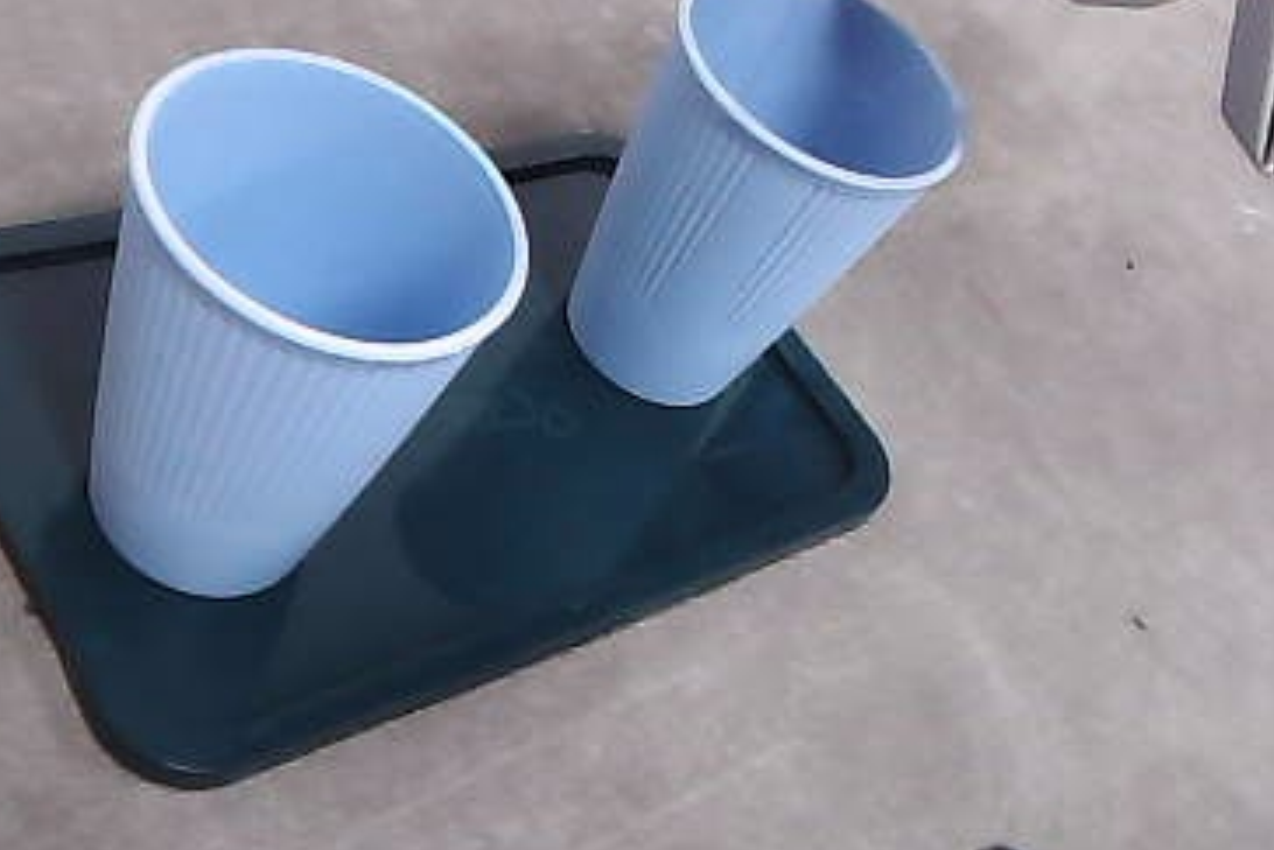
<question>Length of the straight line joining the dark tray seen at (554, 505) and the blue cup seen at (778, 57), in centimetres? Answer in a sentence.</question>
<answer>Measured point to point, the dark tray seen at (554, 505) and the blue cup seen at (778, 57) are 14.1 cm apart.</answer>
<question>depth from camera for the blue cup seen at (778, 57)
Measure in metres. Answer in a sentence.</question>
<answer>The range from the camera to the blue cup seen at (778, 57) is 0.446 m.</answer>
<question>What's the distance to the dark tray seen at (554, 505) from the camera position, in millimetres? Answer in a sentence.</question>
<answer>The dark tray seen at (554, 505) has a depth from the camera of 437 mm.</answer>
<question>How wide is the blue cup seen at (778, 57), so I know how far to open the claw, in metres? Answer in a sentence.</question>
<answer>A grasp on the blue cup seen at (778, 57) requires a jaw opening of about 0.070 m.</answer>
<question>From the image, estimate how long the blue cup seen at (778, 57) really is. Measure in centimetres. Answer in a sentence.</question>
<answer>A ruler laid along the blue cup seen at (778, 57) would read about 12.0 cm.</answer>
